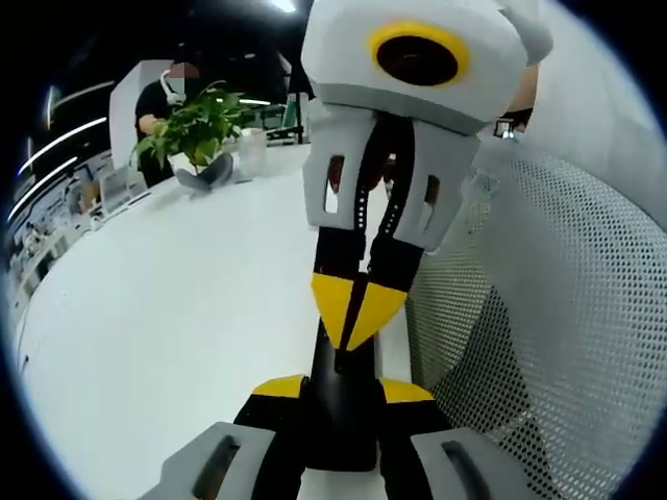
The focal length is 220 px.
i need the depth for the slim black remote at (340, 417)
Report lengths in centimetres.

9

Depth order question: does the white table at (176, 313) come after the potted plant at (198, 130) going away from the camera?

No.

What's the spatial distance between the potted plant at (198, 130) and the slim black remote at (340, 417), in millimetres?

672

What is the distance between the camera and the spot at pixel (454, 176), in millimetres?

83

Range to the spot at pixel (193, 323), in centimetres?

16

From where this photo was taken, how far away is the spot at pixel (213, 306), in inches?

7

